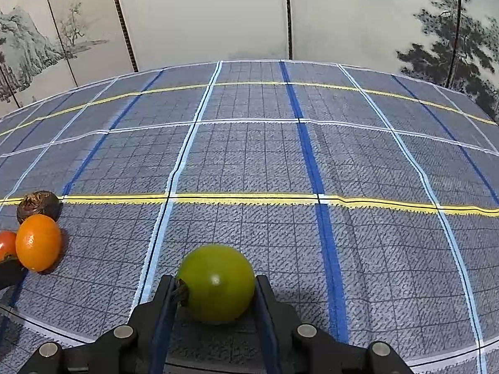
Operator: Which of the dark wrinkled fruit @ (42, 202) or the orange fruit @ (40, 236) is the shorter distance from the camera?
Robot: The orange fruit
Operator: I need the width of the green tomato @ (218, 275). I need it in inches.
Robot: About 1.1 in
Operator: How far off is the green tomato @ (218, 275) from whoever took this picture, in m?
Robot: About 0.100 m
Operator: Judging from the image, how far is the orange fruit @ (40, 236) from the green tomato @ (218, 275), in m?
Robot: About 0.121 m
